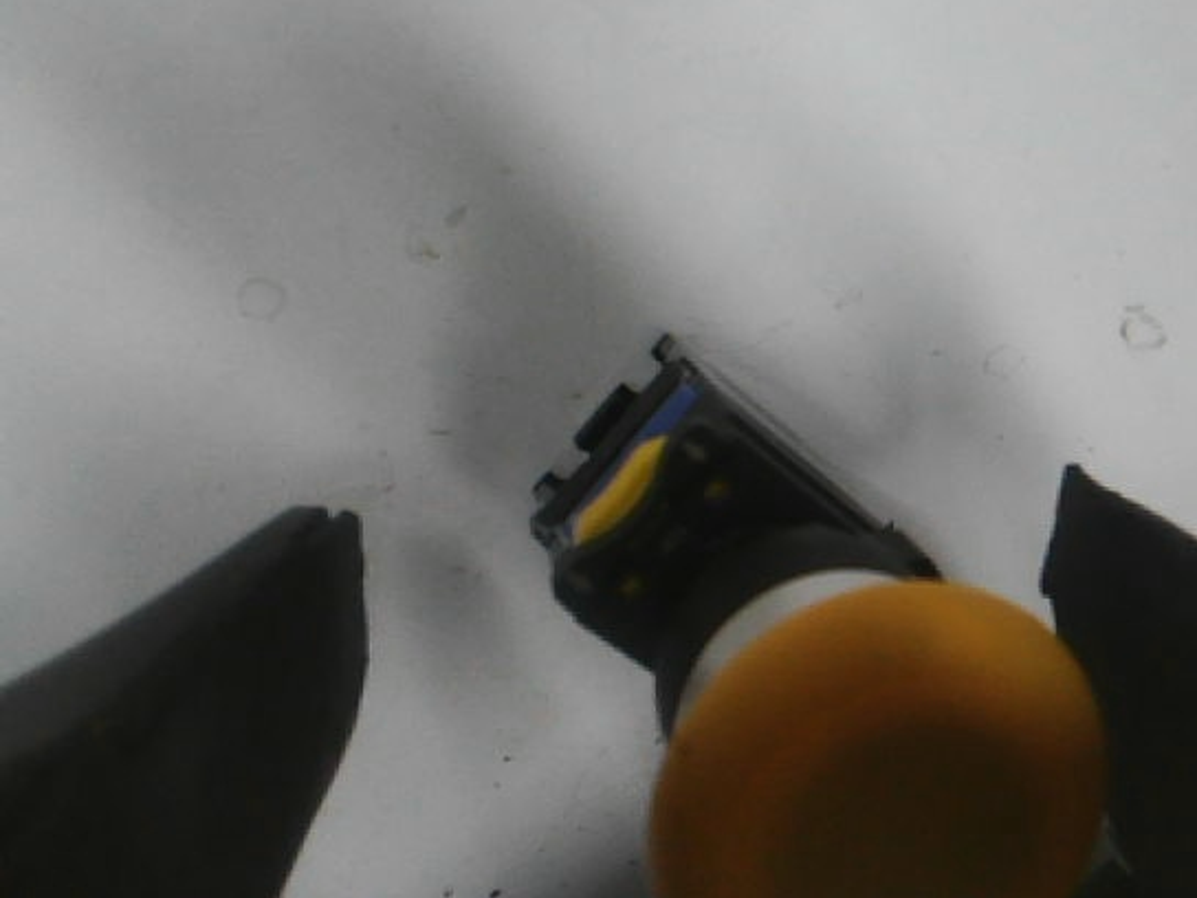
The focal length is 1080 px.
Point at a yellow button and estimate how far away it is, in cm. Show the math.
Pixel: (896, 749)
Edge pixels: (672, 742), (1101, 742)
Apparent size = 1101 - 672 = 429 px
Actual size ≈ 3.5 cm
Depth = focal length × actual size / apparent size = 1080 × 3.5 / 429 = 8.8 cm
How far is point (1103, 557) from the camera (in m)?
0.107
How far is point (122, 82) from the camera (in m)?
0.127
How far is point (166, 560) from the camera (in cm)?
14.1
